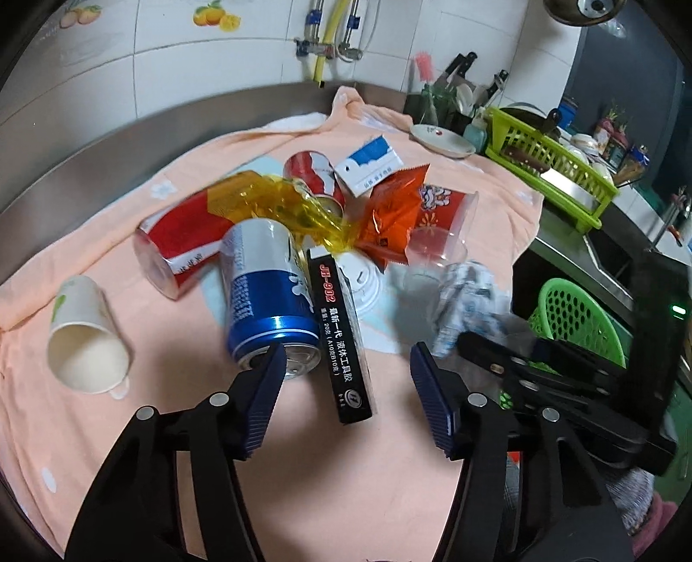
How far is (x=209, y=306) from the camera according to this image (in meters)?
0.21

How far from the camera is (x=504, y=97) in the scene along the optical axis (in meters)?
0.62

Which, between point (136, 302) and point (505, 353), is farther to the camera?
point (136, 302)

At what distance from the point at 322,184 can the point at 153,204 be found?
0.23 meters

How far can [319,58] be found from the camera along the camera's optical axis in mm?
472

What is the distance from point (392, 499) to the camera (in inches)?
5.20

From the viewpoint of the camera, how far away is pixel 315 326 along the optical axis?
158 mm

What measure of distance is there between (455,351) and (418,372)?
6.8cm

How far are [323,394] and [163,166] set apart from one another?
1.258ft

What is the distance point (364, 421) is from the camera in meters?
0.17

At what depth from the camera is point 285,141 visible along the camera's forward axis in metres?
0.46

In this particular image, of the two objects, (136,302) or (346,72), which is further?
(346,72)

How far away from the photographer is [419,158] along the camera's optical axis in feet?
1.70

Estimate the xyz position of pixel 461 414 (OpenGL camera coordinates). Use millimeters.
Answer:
(35, -42, -71)

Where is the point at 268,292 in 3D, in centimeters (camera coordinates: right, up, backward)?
(-4.7, -0.7, -15.4)

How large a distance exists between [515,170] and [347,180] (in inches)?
20.37

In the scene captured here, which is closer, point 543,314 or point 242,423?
point 242,423

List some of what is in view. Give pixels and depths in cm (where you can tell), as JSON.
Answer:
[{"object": "blue-and-white packet", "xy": [371, 164], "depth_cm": 25.4}, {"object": "red can", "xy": [315, 173], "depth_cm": 26.4}, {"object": "peach towel", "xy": [86, 447]}, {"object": "red carton", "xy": [181, 242], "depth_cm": 17.0}, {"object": "black glue box", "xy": [341, 333], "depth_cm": 15.8}, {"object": "orange wrapper", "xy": [389, 215], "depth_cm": 22.8}]
